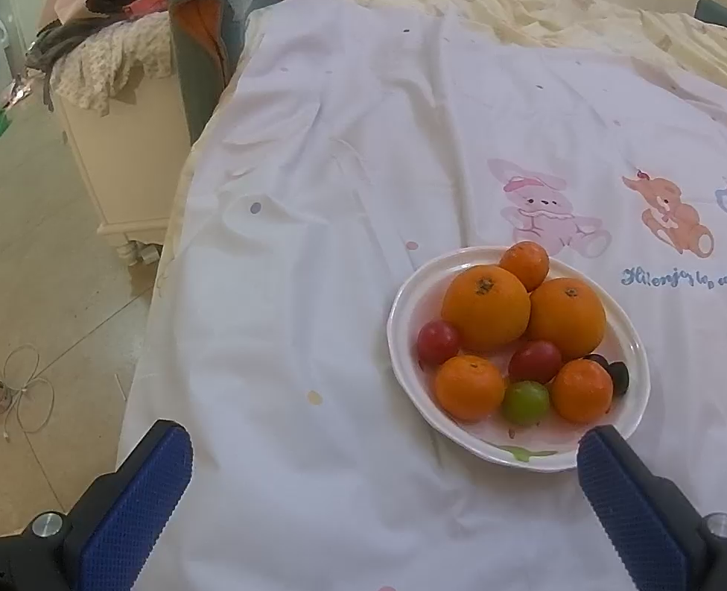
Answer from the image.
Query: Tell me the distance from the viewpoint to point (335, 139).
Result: 19.2 inches
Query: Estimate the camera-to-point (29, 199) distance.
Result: 49.8 inches
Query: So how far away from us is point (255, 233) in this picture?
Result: 14.3 inches
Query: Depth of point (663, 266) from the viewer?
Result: 15.1 inches
